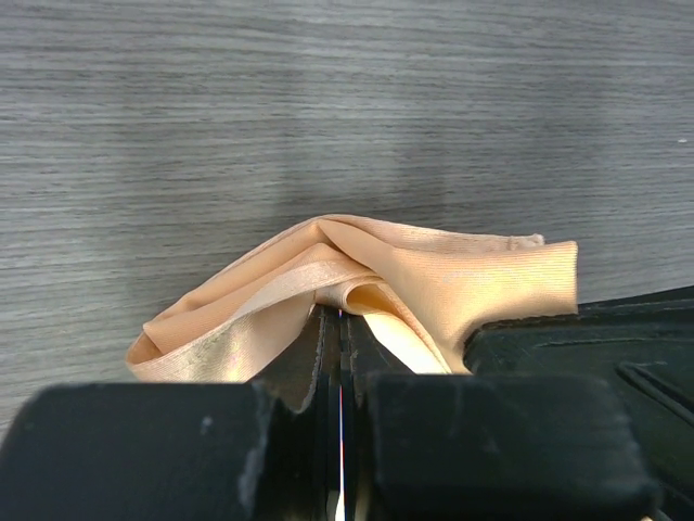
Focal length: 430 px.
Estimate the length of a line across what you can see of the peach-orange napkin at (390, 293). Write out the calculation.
True size ≈ 12.4 cm
Opposite edges: (177, 302), (574, 287)
Apparent size = √((574 − 177)² + (302 − 287)²) = 397 px
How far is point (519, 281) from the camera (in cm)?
11.0
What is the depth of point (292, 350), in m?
0.10
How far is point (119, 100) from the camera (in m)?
0.13
